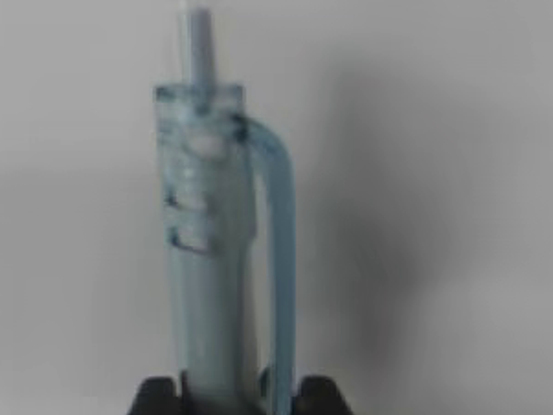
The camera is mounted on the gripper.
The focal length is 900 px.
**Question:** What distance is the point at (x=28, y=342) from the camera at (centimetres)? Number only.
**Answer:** 13.4

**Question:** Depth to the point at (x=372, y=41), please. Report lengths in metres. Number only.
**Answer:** 0.122

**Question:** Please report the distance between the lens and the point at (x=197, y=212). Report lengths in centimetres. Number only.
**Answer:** 10.3

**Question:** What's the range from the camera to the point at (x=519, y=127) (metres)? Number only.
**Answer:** 0.124

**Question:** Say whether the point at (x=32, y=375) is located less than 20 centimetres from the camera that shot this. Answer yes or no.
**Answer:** Yes

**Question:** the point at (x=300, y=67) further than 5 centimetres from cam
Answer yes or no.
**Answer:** Yes

